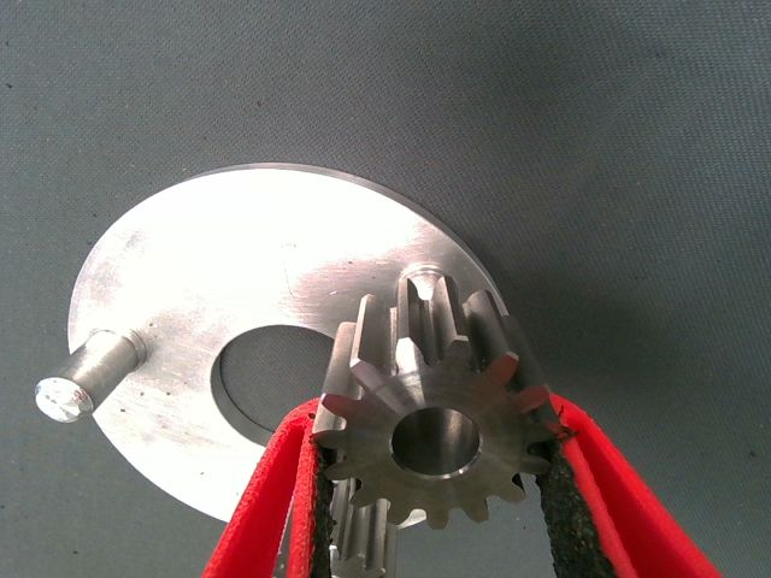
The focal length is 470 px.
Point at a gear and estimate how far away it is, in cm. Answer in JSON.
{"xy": [429, 424], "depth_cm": 8.5}
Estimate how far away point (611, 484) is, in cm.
7.0
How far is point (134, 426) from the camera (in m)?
0.158
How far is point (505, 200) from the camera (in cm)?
12.5
